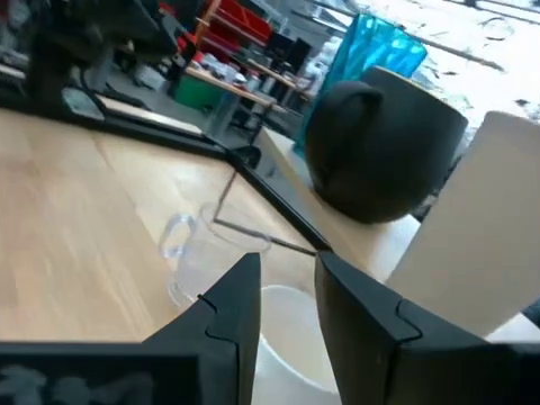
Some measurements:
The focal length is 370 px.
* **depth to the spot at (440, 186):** 29 centimeters
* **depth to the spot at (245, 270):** 9 centimeters
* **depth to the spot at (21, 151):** 41 centimeters
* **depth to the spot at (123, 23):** 35 centimeters
